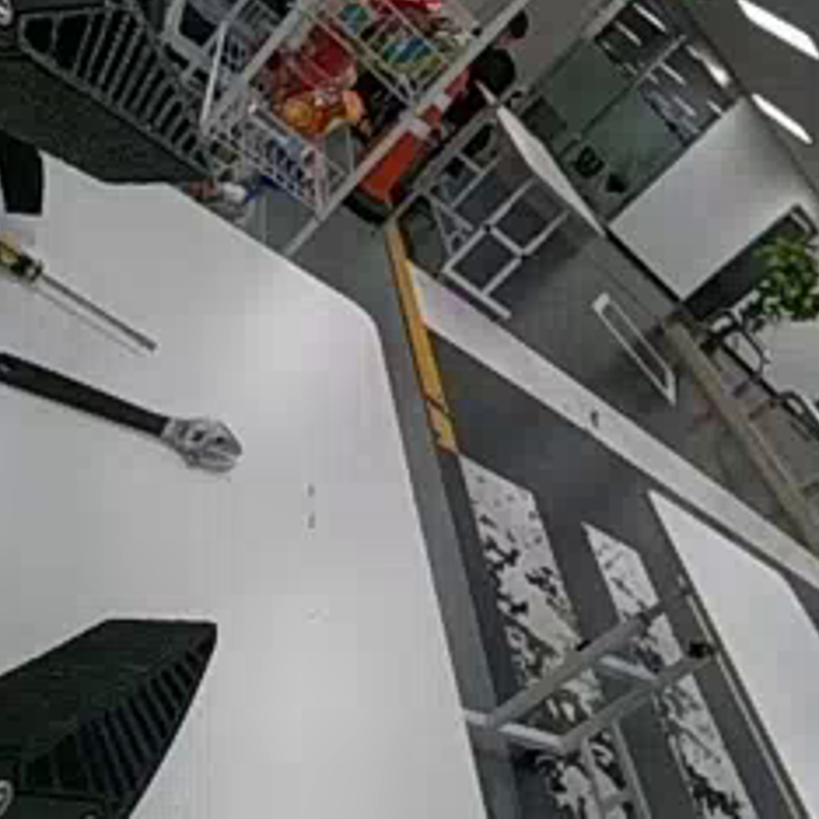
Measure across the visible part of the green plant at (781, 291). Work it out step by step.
Real span ≈ 75.9 cm
Opposite edges: (771, 242), (787, 321)
Span in pixels = √((787 − 771)² + (321 − 242)²) = 81 px
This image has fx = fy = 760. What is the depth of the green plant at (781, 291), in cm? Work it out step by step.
Distance = focal length × real span ÷ span in pixels = 760 × 75.9 ÷ 81 = 712.1 cm
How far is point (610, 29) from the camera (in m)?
6.552
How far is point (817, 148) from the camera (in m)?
6.963
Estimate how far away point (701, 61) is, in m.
6.547
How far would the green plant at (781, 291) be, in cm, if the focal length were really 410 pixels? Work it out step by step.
Distance = focal length × real span ÷ span in pixels = 410 × 75.9 ÷ 81 = 384.2 cm
